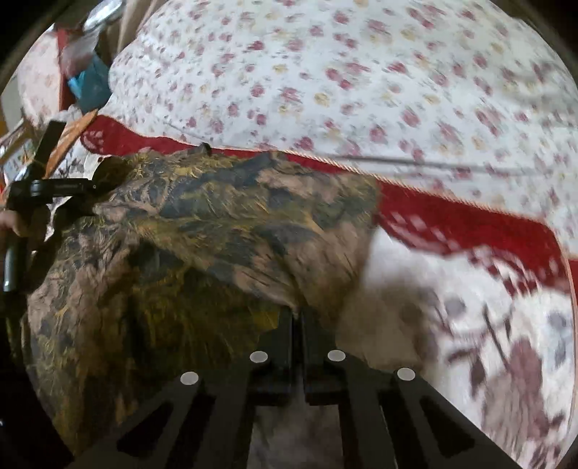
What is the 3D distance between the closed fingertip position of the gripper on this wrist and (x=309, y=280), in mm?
38

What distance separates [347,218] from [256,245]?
0.276 ft

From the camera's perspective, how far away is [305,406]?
117 mm

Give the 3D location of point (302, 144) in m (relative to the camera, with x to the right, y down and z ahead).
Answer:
(0.019, -0.183, 0.332)

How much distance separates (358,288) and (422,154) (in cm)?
24.0

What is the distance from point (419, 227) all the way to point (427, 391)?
0.234m

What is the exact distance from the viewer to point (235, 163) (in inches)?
11.30

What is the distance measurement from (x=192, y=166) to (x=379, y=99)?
0.290 meters

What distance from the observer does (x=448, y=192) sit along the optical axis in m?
0.271

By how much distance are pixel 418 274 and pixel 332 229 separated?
0.097 m

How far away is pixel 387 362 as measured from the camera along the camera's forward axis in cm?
13.4

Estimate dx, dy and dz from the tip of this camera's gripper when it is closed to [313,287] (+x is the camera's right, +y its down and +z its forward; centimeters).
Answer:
(1.5, -1.4, 2.9)

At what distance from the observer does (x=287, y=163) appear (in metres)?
0.286

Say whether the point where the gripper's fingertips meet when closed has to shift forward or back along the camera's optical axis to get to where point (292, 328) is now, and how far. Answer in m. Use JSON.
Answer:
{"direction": "back", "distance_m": 0.024}

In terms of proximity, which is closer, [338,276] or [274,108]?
[338,276]

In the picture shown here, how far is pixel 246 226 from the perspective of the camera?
0.599 feet

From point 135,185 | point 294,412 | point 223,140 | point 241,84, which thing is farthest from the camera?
point 223,140

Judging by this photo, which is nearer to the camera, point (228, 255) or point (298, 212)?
point (228, 255)

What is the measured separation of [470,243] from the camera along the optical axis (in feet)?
0.703

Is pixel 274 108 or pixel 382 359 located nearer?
pixel 382 359

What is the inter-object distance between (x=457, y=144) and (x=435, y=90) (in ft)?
0.325

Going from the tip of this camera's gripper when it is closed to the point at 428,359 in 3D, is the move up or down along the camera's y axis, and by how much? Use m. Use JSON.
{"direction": "down", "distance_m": 0.043}

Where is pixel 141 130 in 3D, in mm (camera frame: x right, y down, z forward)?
(-413, -348, 442)

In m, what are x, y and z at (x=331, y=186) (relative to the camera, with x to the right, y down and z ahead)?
(0.041, -0.069, 0.211)

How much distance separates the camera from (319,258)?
0.560 feet

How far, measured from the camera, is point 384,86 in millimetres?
250

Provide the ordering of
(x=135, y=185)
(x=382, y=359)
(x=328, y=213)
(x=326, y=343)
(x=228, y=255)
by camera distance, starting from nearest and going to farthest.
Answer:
1. (x=326, y=343)
2. (x=382, y=359)
3. (x=228, y=255)
4. (x=328, y=213)
5. (x=135, y=185)
